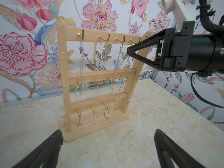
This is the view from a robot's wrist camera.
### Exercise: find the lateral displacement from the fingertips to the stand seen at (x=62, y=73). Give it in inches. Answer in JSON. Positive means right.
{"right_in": -3.5}

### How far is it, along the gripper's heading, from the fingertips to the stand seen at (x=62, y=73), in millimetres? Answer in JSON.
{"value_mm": 108}

